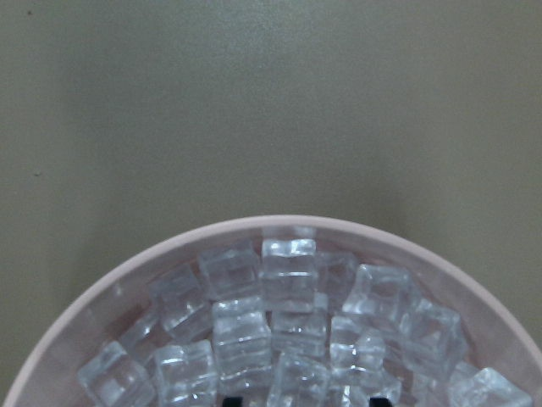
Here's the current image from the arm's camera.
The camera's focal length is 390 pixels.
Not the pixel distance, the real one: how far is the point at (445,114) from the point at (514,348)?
Looks like 14.1cm.
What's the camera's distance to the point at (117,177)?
Its depth is about 22.9cm.
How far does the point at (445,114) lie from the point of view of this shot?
It's roughly 23.0cm from the lens.
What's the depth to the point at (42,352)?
It's roughly 12.9cm from the lens.
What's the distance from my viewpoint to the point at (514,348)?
13.5cm from the camera.
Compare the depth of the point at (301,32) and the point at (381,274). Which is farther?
The point at (301,32), I'd say.
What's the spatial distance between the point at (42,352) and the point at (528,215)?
25.0cm
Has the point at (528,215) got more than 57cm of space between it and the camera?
no
